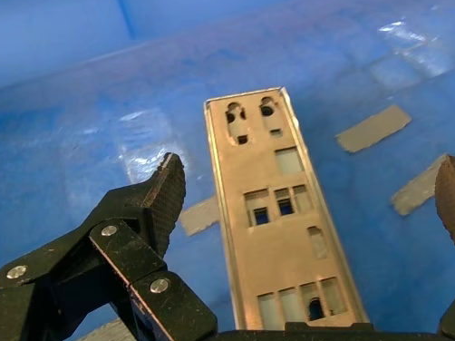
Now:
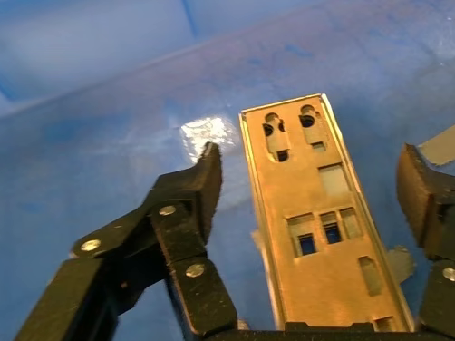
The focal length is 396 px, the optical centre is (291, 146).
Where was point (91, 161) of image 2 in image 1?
[19, 152]
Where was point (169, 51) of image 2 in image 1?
[106, 51]
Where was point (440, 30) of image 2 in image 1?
[360, 39]
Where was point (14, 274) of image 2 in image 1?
out of view
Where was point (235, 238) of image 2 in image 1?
hidden
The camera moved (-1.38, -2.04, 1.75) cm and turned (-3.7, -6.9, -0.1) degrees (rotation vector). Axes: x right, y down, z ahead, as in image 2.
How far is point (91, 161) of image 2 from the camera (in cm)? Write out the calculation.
In image 1: (19, 152)
Lens distortion: small
With the camera's turn undone = (19, 152) rotated by (3.7, 6.9, 0.1) degrees = (84, 126)
Disparity in y = 126 - 161 = -35 px
Pixels from centre = 126 - 146 = -20 px
Depth = (focal length · move down - pixels from centre · move ahead) / disparity = (396 · (-2.04) - (-20) · 1.75) / (-35) = (-807.84 - (-35)) / (-35) = -772.84 / (-35) = 22.1 cm
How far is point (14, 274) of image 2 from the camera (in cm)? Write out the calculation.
In image 1: out of view, so can't triangulate
Estimated depth ≈ 18.9 cm
